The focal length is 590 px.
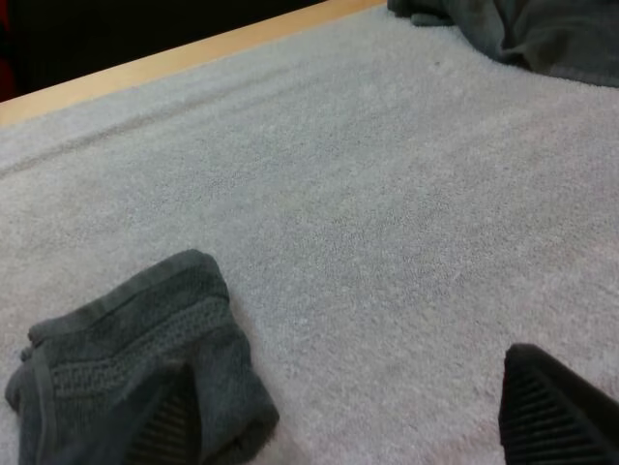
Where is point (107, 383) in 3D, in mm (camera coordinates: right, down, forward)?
(-96, 63, 266)

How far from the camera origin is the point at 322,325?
29.4cm

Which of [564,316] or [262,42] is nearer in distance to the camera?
[564,316]

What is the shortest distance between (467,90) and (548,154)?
7.6cm

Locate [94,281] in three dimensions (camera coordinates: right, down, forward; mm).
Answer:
(-126, 21, 327)

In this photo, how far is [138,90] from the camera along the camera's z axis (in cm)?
43.4

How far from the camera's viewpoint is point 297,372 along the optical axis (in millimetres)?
279

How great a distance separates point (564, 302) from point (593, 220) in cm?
5.8

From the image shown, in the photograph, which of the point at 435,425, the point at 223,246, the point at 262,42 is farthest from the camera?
the point at 262,42

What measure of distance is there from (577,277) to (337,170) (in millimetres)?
149

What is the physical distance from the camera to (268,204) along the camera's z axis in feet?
1.147

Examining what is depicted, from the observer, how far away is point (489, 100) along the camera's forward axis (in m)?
0.389

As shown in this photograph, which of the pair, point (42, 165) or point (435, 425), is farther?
point (42, 165)

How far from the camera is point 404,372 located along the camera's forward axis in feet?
0.898

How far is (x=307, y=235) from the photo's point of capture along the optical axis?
0.332m

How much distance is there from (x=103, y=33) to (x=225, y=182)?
63.8cm

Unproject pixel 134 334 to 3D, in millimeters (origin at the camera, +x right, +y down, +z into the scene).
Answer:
(-88, 43, 279)

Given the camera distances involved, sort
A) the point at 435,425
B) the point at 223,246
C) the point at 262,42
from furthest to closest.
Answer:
the point at 262,42 > the point at 223,246 > the point at 435,425

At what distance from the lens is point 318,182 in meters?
0.357

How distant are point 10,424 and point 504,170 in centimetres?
29.2

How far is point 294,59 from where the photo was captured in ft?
1.431

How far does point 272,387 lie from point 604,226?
0.634 ft

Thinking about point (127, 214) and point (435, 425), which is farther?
point (127, 214)
